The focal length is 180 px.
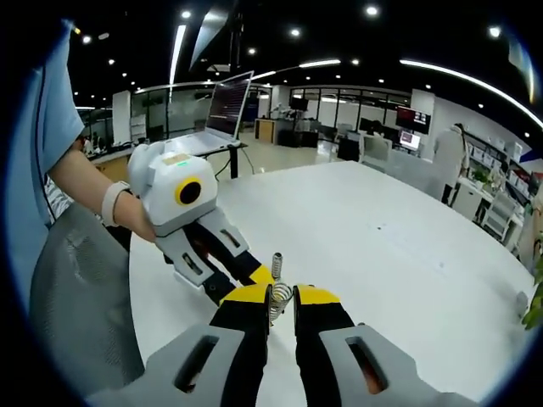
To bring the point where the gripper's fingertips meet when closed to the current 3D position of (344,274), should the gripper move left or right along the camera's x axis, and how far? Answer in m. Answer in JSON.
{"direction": "right", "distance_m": 0.118}

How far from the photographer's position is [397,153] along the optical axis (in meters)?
0.946

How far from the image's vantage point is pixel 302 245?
1.217 ft

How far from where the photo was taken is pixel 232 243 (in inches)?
6.85

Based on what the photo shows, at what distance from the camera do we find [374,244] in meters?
0.382

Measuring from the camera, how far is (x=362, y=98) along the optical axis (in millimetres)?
4592

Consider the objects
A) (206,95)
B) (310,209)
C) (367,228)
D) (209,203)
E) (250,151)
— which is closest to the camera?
(209,203)

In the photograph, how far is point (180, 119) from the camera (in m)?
4.743

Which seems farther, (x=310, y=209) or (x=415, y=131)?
(x=415, y=131)

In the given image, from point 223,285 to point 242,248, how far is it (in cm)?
4.4

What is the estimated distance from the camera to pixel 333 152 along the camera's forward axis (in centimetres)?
480.1

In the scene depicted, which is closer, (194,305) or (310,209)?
(194,305)

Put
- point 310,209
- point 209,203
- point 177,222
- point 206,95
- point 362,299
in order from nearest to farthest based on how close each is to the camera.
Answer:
point 177,222 → point 209,203 → point 362,299 → point 310,209 → point 206,95

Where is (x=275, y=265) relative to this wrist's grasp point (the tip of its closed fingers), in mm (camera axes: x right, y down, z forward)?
(-10, 29, 142)

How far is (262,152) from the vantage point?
4.126 metres

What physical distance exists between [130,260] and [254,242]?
282 millimetres

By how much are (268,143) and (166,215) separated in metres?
5.117

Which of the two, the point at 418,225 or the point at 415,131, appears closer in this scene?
the point at 418,225

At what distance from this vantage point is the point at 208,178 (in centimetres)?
15.2

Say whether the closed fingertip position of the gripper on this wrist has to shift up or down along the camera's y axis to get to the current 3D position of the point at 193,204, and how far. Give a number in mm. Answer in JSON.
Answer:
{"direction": "up", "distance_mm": 64}

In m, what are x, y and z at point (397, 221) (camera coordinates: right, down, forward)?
(0.372, 0.047, 0.479)

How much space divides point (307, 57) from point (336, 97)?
2.035 metres

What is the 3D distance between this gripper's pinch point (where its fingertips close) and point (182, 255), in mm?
95

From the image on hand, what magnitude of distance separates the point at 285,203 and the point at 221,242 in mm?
364

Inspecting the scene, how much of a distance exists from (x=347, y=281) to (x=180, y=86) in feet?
21.726

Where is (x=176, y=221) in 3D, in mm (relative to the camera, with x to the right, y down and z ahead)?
(-94, 14, 146)

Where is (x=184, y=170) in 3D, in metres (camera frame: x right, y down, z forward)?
(-0.076, -0.029, 0.129)
